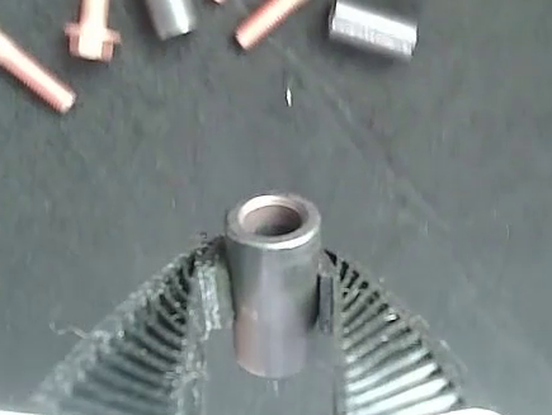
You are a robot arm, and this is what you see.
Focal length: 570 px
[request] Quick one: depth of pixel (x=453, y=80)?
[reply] 25.6 cm.
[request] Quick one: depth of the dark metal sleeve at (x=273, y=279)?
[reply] 11.6 cm.
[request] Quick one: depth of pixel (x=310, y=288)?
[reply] 12.2 cm.
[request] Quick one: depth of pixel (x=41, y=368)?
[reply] 26.9 cm.
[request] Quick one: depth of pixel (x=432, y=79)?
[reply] 25.5 cm.
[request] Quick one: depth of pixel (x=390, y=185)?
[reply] 26.6 cm.
